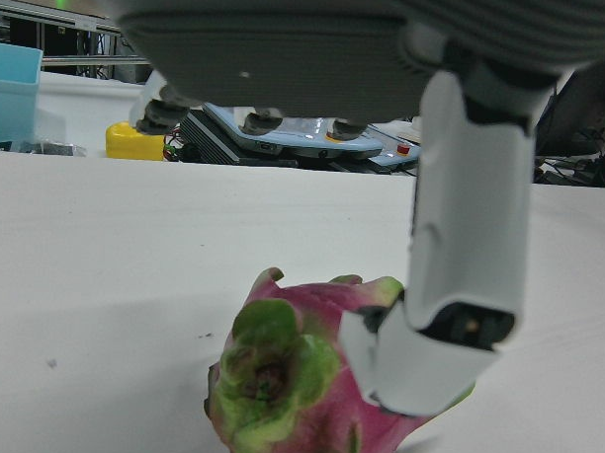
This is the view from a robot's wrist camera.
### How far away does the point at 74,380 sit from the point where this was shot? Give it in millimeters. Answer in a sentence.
The distance between the lens and the point at 74,380 is 269 millimeters.

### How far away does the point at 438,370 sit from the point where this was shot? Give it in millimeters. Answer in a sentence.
The distance between the lens and the point at 438,370 is 82 millimeters.

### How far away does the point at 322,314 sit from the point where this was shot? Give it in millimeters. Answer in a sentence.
The distance between the lens and the point at 322,314 is 210 millimeters.

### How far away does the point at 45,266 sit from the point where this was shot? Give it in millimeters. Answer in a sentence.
The distance between the lens and the point at 45,266 is 349 millimeters.

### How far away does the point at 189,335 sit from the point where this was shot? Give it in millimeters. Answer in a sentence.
The distance between the lens and the point at 189,335 is 325 millimeters.

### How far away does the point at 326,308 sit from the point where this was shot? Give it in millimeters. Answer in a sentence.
The distance between the lens and the point at 326,308 is 214 millimeters.

